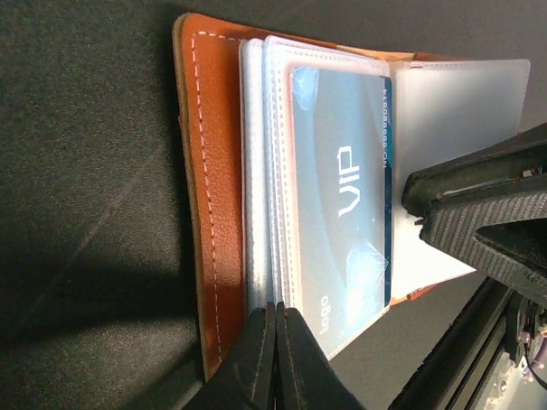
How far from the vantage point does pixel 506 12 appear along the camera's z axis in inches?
9.72

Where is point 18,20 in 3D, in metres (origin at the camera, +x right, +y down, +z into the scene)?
(-0.043, -0.031, 0.059)

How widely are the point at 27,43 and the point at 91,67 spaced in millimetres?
10

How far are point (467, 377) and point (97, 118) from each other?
29.7 centimetres

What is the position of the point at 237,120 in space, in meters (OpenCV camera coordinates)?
(-0.009, -0.020, 0.084)

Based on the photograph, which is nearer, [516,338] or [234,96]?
[234,96]

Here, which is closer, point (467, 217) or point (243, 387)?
point (243, 387)

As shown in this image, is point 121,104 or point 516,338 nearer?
point 121,104

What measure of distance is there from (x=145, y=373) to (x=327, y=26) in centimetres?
11.3

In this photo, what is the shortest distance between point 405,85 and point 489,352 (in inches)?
10.66

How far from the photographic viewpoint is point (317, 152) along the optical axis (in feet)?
0.32

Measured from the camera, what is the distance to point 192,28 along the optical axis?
75mm

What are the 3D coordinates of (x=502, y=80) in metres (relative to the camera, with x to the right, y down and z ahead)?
(0.092, -0.050, 0.141)

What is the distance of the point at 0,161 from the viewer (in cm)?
5.9

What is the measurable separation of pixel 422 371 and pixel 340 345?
14.5 cm

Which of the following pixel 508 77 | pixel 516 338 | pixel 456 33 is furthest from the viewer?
pixel 516 338

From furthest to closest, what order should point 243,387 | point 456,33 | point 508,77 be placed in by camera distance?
1. point 456,33
2. point 508,77
3. point 243,387

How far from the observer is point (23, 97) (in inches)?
2.38

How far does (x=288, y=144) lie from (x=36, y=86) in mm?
53

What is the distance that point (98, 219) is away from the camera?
2.79 inches

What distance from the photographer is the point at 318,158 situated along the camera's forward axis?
0.10m

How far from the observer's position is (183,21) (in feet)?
0.24

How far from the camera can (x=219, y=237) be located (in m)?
0.09
